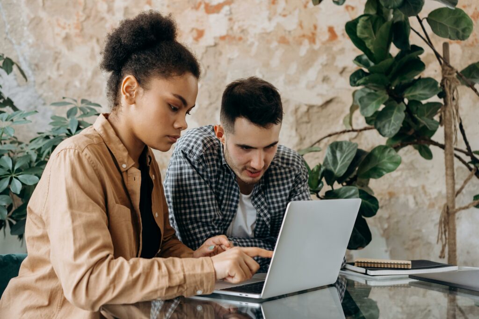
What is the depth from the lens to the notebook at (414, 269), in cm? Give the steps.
Opposite edges: (347, 269), (457, 266)
Physical size parallel to the image plane ≈ 36.3 cm
Size in pixels = √((457 - 347)² + (269 - 266)²) = 110 px
Focal length ≈ 490 px
Depth = focal length · physical size / size in pixels = 490 · 36.3 / 110 = 161.7 cm
